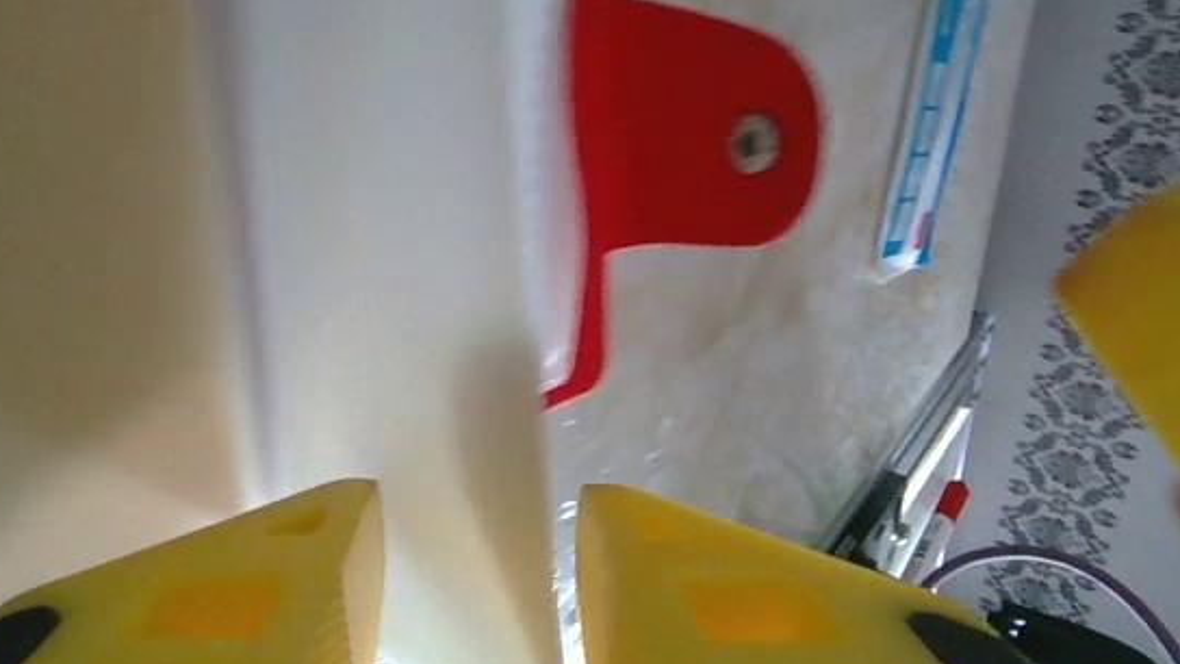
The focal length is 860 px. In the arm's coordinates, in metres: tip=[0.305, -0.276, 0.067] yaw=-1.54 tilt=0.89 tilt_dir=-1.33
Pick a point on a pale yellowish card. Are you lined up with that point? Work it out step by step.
Pale yellowish card: pixel (14, 185)
Spot straight below the gripper: (285, 420)
Gap right in the picture ~ -0.025 m
Gap up in the picture ~ 0.036 m
Picture right, in the arm's axes = (cos(yaw), sin(yaw)) = (cos(-1.54), sin(-1.54)) = (0.031, -1.000)
Picture up, in the arm's axes = (-sin(yaw), cos(yaw)) = (1.000, 0.031)
Move = gap right * picture right + gap up * picture up = -0.025 * (0.031, -1.000) + 0.036 * (1.000, 0.031) = (0.035, 0.026) m
New position = tip + move = (0.305, -0.276) + (0.035, 0.026) = (0.340, -0.250) m
Length of the move = sqrt(0.035**2 + 0.026**2) = 0.044 m
Lined up (within 0.02 m)? 0.044 >= 0.02, so no
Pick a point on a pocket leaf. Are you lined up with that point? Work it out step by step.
Pocket leaf: pixel (426, 339)
Spot straight below the gripper: (285, 420)
Gap right in the picture ~ 0.013 m
Gap up in the picture ~ 0.012 m
Picture right, in the arm's axes = (cos(yaw), sin(yaw)) = (cos(-1.54), sin(-1.54)) = (0.031, -1.000)
Picture up, in the arm's axes = (-sin(yaw), cos(yaw)) = (1.000, 0.031)
Move = gap right * picture right + gap up * picture up = 0.013 * (0.031, -1.000) + 0.012 * (1.000, 0.031) = (0.012, -0.013) m
New position = tip + move = (0.305, -0.276) + (0.012, -0.013) = (0.317, -0.289) m
Length of the move = sqrt(0.012**2 + (-0.013)**2) = 0.018 m
Lined up (within 0.02 m)? 0.018 < 0.02, so yes
